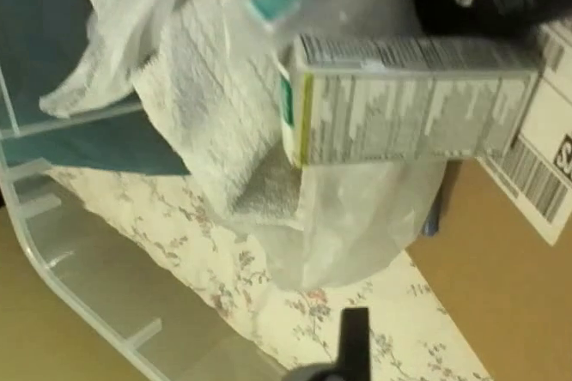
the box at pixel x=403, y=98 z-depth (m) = 0.256
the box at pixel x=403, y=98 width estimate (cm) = 5.4
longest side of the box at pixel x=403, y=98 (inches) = 4.3
